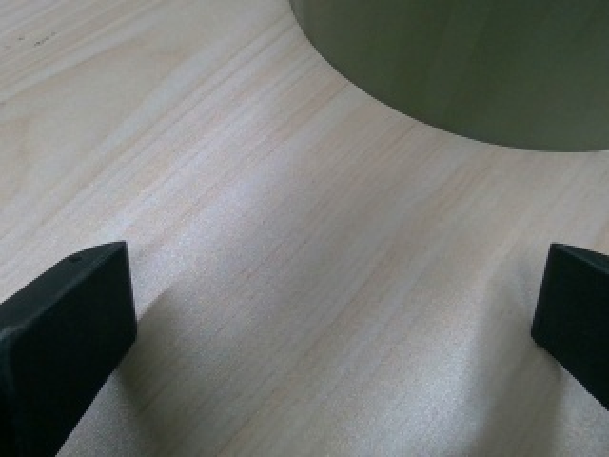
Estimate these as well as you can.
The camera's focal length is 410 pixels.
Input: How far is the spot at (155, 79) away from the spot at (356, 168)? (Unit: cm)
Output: 7.2 centimetres.
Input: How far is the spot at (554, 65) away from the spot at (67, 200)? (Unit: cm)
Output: 12.3 centimetres.
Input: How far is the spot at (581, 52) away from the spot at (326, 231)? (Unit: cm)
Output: 6.8 centimetres.
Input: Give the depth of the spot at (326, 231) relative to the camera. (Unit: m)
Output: 0.110 metres.
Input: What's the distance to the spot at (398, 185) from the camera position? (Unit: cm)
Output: 11.7 centimetres.
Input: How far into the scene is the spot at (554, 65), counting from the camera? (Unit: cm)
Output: 8.7 centimetres.
